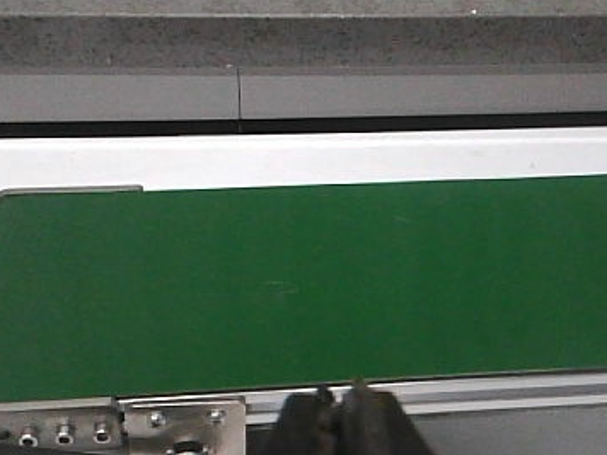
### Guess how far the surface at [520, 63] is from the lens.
24.5 in.

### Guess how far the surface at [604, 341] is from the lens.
14.5 in.

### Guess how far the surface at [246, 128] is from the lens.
25.7 in.

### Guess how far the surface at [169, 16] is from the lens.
22.9 in.

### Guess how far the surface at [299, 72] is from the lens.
24.4 in.

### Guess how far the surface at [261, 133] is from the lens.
25.7 in.

